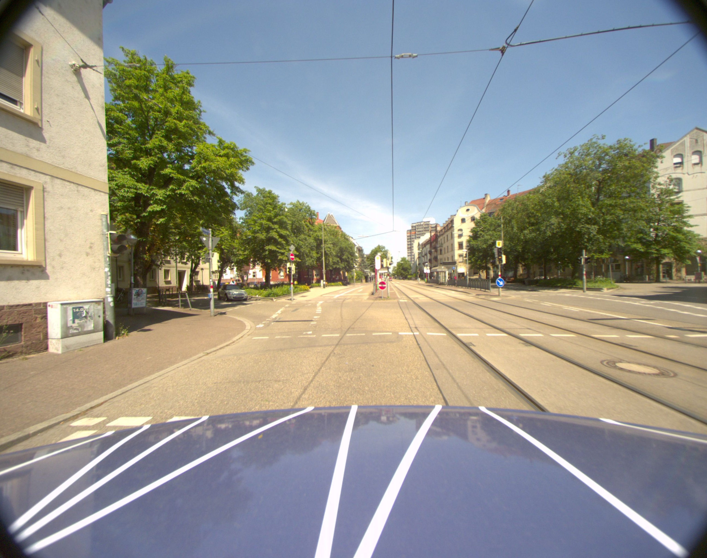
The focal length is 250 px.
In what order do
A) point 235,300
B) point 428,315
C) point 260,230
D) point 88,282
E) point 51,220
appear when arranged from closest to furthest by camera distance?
point 51,220
point 88,282
point 428,315
point 235,300
point 260,230

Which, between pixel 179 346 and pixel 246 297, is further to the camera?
pixel 246 297

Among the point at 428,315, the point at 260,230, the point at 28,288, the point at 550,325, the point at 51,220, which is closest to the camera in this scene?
the point at 28,288

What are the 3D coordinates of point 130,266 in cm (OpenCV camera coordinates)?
(-1279, -89, 1415)

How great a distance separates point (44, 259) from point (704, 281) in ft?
195

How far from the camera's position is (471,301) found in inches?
631

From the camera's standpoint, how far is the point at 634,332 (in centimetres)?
678

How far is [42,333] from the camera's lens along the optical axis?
5.28 m

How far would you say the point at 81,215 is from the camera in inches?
238

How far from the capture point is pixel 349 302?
17.0 metres

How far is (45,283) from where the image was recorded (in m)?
5.40

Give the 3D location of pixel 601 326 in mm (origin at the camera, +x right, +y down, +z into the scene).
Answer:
(7615, 1377, 7676)

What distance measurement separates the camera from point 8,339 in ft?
16.0

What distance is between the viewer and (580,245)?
22933 millimetres

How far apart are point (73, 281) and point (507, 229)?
32.9 metres

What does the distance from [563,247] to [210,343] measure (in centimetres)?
3248

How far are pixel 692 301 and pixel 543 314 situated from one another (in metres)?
11.4

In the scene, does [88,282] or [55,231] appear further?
[88,282]

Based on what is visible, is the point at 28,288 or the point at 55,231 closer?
the point at 28,288

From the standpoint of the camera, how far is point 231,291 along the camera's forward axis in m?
20.8

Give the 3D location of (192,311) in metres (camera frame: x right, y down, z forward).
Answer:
(-9.51, 1.73, 14.55)

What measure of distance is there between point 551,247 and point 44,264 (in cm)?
3643

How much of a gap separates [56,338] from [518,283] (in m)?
44.9
